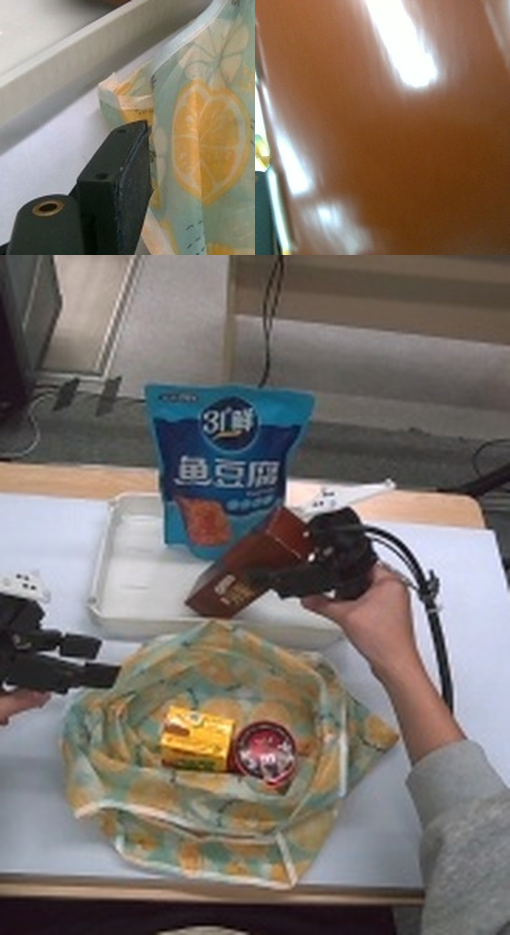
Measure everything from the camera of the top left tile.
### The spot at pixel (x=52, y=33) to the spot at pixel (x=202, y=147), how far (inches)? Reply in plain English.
The real-world distance between the spot at pixel (x=52, y=33) and the spot at pixel (x=202, y=147) is approximately 5.5 inches.

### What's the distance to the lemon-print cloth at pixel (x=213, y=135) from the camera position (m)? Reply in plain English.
The range from the camera to the lemon-print cloth at pixel (x=213, y=135) is 0.128 metres.

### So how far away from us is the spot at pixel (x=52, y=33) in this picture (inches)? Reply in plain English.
The spot at pixel (x=52, y=33) appears at a camera distance of 9.0 inches.

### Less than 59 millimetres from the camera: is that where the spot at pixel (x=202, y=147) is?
No

